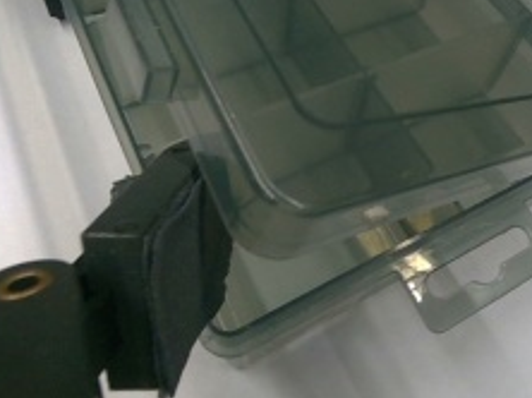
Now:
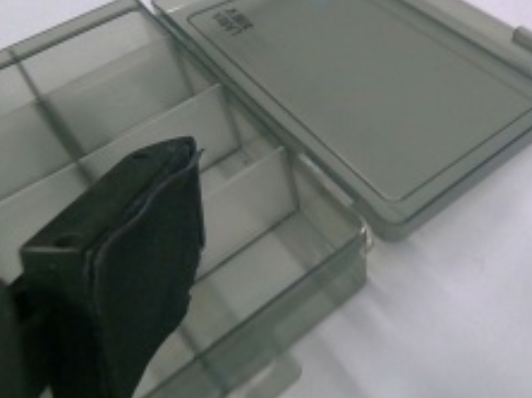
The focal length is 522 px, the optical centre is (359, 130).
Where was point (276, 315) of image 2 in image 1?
out of view
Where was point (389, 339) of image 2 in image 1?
out of view
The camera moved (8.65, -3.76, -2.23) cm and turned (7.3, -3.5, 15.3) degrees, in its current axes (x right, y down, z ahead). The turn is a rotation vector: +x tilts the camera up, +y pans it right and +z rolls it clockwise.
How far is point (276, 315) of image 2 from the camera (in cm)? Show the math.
Same point in image 1: out of view, so can't triangulate
Estimated depth ~ 15.8 cm
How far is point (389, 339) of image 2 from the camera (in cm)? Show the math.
Same point in image 1: out of view, so can't triangulate
Estimated depth ~ 18.7 cm
